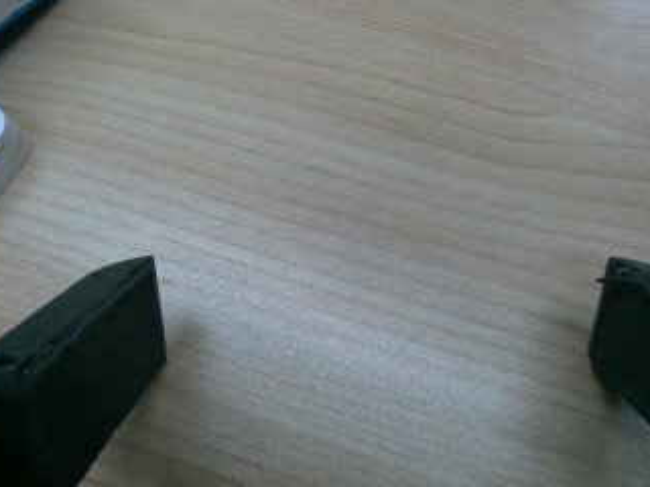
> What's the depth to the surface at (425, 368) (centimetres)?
About 9.4 cm from the camera.
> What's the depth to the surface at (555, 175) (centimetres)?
About 11.5 cm from the camera.
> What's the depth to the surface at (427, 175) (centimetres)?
About 11.6 cm from the camera.
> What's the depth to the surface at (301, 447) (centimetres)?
About 8.8 cm from the camera.
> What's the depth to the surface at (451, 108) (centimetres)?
About 12.6 cm from the camera.
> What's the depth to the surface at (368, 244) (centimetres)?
About 10.8 cm from the camera.
